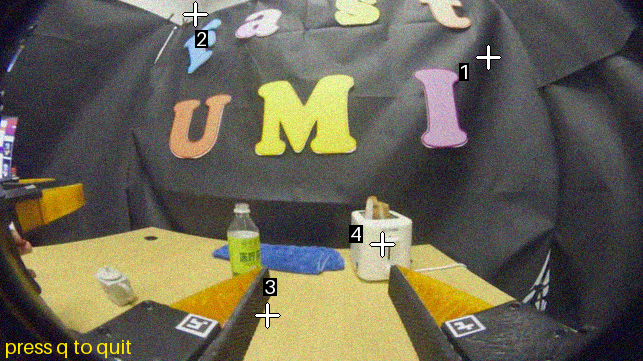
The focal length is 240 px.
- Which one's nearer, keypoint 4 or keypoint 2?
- It's keypoint 4.
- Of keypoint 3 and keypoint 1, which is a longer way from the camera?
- My answer is keypoint 1.
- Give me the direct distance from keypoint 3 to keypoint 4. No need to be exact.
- About 283 mm apart.
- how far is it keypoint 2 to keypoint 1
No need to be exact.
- It comes to 1928 mm.
